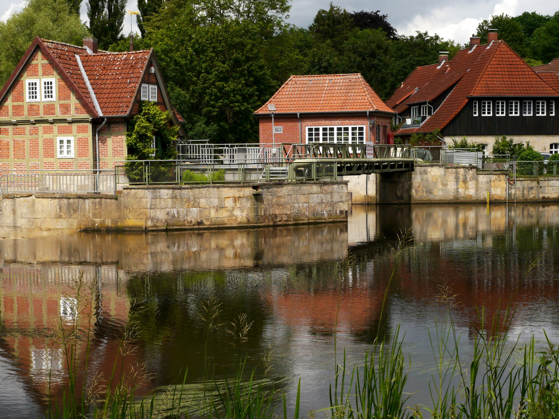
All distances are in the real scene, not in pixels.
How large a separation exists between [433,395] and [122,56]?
29.0m

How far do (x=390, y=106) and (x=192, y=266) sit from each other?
39.0 m

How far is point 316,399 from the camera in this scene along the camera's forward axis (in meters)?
9.13

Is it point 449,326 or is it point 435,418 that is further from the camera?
point 449,326

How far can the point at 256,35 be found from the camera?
182 feet

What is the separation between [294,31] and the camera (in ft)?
223

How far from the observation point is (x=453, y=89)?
160ft

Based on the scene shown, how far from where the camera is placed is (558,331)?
12.0 metres

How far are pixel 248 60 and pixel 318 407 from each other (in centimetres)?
4486

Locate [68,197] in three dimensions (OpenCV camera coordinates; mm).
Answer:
(-8191, -460, 27857)

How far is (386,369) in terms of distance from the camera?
21.0 ft

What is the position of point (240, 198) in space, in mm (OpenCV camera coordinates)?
(-1509, -432, 27984)

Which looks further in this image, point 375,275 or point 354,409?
point 375,275

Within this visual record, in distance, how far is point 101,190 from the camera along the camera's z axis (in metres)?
28.9

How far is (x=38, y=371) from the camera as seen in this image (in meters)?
10.3

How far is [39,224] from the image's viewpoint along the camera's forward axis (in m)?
28.3

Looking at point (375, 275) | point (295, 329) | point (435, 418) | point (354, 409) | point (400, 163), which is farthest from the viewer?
point (400, 163)

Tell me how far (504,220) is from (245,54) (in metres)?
25.7

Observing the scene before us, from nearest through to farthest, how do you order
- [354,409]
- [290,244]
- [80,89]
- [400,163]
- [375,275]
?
[354,409], [375,275], [290,244], [80,89], [400,163]

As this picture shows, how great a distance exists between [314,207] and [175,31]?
1156 inches

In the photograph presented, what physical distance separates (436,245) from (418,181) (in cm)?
1774

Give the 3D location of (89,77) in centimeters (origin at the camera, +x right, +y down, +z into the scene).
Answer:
(-903, -627, 3409)

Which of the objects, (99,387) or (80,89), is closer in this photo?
(99,387)
